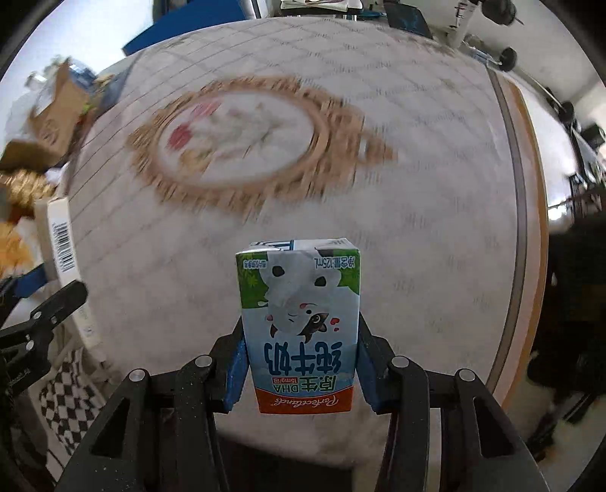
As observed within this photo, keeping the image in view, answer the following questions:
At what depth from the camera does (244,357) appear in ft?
0.283

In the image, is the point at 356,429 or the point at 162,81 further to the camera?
the point at 162,81

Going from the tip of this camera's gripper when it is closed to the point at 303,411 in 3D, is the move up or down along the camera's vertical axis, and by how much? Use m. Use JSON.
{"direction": "down", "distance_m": 0.036}

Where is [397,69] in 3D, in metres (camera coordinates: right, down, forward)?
(0.131, -0.253, 0.224)

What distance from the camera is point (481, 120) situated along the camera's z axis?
205 mm

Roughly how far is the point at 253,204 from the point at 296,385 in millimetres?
176

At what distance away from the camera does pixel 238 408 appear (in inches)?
8.09

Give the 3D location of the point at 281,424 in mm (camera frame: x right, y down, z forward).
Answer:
(-20, 175, 200)

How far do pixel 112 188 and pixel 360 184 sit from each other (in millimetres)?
336

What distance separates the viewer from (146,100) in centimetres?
26.6

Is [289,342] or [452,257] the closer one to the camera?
[289,342]

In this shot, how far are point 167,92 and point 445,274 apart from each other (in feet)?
1.478

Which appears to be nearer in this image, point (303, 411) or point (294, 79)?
point (303, 411)

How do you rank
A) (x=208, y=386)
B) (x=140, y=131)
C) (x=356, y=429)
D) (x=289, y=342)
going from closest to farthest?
(x=208, y=386) < (x=289, y=342) < (x=356, y=429) < (x=140, y=131)

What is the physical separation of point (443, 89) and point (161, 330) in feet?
1.534

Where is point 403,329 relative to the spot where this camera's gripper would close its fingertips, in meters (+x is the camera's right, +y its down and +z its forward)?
(0.095, 0.032, 0.069)

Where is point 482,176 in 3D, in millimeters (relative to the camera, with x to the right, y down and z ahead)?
(210, -92, 200)

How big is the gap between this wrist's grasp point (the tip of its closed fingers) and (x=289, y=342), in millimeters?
41

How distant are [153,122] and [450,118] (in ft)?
1.330

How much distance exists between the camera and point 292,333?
0.088 metres

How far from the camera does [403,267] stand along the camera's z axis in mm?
203

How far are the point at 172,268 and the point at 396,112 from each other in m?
0.305

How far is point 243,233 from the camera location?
223 millimetres

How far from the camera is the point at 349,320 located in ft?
0.288

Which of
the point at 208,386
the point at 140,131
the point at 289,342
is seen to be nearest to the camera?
the point at 208,386

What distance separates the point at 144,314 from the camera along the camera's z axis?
228 millimetres

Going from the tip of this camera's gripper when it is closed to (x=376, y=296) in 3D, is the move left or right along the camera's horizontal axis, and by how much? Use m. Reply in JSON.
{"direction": "right", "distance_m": 0.068}
